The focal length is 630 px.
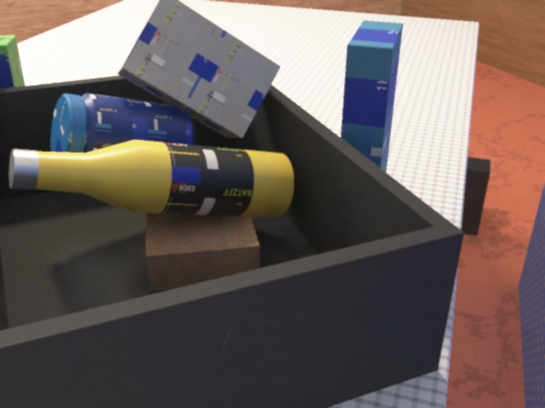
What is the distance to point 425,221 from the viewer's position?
418 mm

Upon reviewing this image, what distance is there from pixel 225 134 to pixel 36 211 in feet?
0.70

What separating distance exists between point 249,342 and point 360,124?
0.25 m

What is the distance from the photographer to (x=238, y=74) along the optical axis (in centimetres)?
58.0

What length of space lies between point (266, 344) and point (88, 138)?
0.25 metres

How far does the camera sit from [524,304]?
1.54 meters

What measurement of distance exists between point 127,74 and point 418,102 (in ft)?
1.71

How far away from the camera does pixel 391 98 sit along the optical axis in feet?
1.87

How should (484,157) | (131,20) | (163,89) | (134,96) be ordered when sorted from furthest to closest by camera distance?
(484,157), (131,20), (134,96), (163,89)

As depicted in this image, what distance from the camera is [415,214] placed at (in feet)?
1.40

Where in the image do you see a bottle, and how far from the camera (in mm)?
[164, 178], 503 mm

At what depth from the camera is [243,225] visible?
0.56m

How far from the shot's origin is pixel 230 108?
1.908 ft

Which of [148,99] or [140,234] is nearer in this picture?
[140,234]

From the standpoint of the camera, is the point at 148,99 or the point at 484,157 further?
the point at 484,157

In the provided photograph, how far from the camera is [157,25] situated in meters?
0.55

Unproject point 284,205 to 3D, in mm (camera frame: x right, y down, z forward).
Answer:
(11, 1, 565)

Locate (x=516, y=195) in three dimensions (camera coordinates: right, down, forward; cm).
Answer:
(82.9, -2.7, 213.7)
